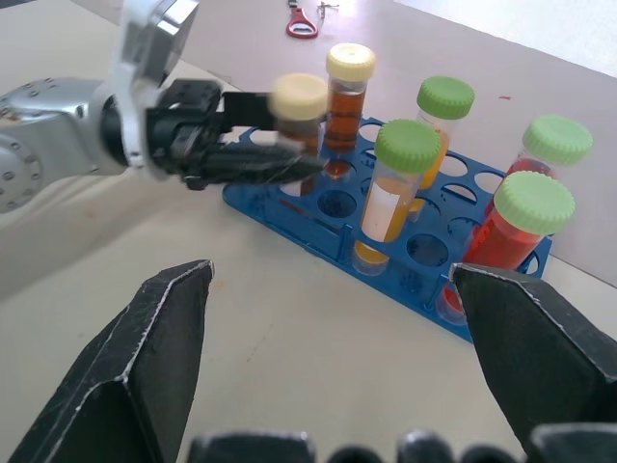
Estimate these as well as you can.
Let me know the depth of point x=254, y=138. (in cm) Format: JSON
=> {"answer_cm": 35.0}
depth from camera for point x=610, y=255
(in cm) Format: JSON
=> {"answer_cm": 30.6}
what depth is point x=352, y=257 at
(in cm) Format: JSON
=> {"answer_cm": 26.7}
From where this photo was taken, how far away is point x=458, y=202, in cm? Format: JSON
=> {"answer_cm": 27.7}
Which is further into the scene, point x=349, y=225 or point x=588, y=328? Format: JSON
=> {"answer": "point x=349, y=225"}
Distance from point x=57, y=170 to point x=254, y=138, in cm? Format: JSON
=> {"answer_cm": 16.3}
Let me know the depth of point x=57, y=170. (in cm) Format: JSON
=> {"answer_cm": 24.1}
